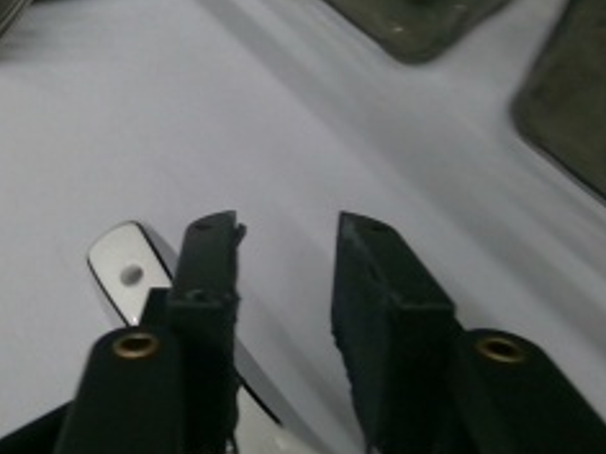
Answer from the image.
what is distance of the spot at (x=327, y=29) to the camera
17.5 cm
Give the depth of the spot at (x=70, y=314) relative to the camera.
14.1 cm
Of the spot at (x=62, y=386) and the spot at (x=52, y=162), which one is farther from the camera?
the spot at (x=52, y=162)
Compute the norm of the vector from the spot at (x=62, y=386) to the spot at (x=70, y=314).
1.8 cm
